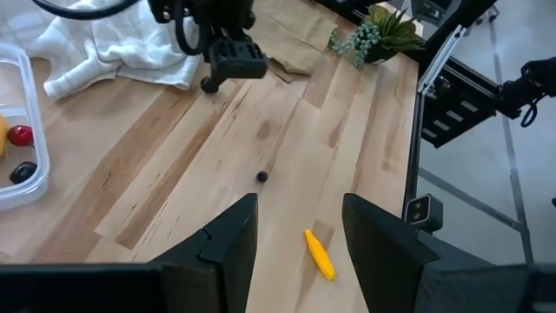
<question>Of the two, the spot at pixel <438, 97> and the spot at pixel <171, 129>, which is closest to the camera?</question>
<answer>the spot at pixel <171, 129></answer>
<question>Under 100 cm from the camera, the spot at pixel <259, 139>? Reply YES or NO.</question>
<answer>YES</answer>
<question>What's the depth of the spot at pixel <518, 62> in this frame? Round it.</question>
<answer>321 cm</answer>
<question>Now find how far the spot at pixel <499, 127> is from the spot at pixel <259, 139>. Round it.</question>
<answer>307 cm</answer>
<question>Estimate the distance from the camera to the spot at pixel <499, 127>. Round it.</question>
<answer>263 cm</answer>
